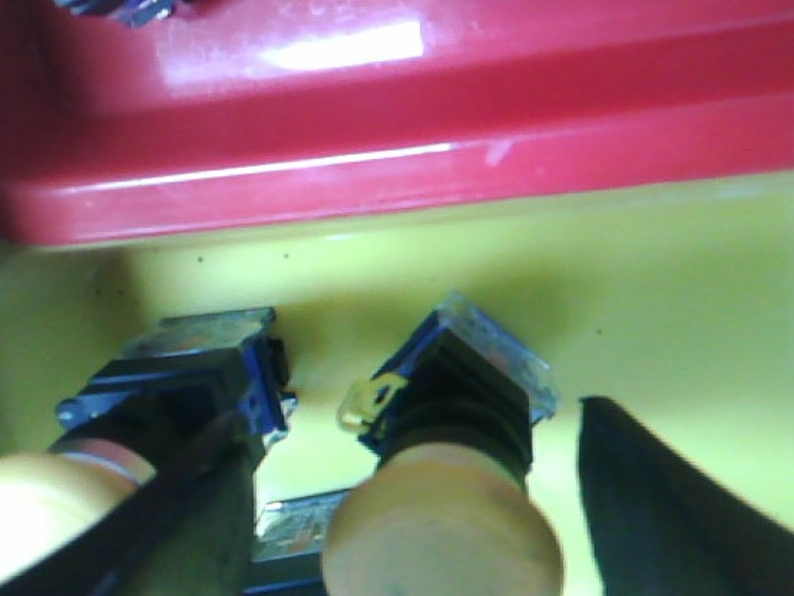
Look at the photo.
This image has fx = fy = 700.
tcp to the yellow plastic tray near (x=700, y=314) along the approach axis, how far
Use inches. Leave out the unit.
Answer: 2.2
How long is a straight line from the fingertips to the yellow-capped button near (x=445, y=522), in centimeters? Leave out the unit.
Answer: 1.3
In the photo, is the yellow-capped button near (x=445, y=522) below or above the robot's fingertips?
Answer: below
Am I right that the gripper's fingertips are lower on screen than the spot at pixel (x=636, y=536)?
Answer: no
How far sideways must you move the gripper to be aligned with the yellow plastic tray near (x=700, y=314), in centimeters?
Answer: right 6.6
